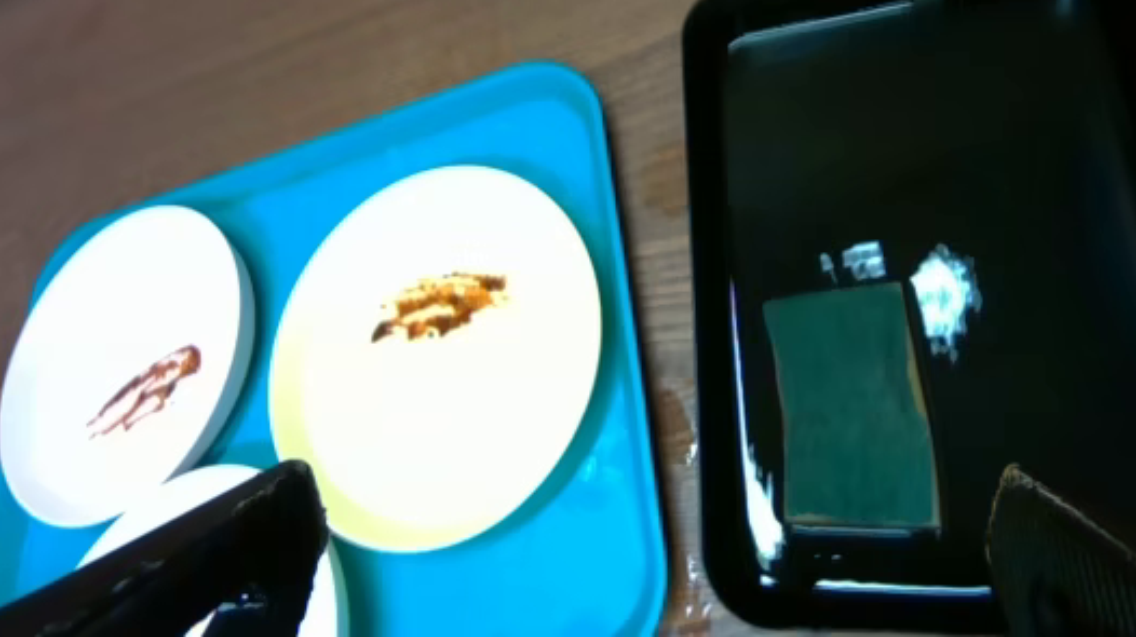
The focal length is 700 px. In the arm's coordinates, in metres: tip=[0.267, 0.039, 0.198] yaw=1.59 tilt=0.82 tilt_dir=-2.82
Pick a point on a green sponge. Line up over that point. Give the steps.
Green sponge: at (854, 407)
Spot straight below the gripper: (811, 502)
Gap right in the image ≈ 0.020 m
Gap up in the image ≈ 0.037 m
Image right, in the arm's axes = (cos(yaw), sin(yaw)) = (cos(1.59), sin(1.59)) = (-0.019, 1.000)
Image up, in the arm's axes = (-sin(yaw), cos(yaw)) = (-1.000, -0.019)
Move = gap right * image right + gap up * image up = 0.020 * (-0.019, 1.000) + 0.037 * (-1.000, -0.019) = (-0.037, 0.019) m
Goal = tip + move = (0.267, 0.039) + (-0.037, 0.019) = (0.230, 0.058) m
Distance to move = sqrt((-0.037)^2 + 0.019^2) = 0.042 m
Lined up before moving (within 0.02 m)? 0.042 >= 0.02, so no
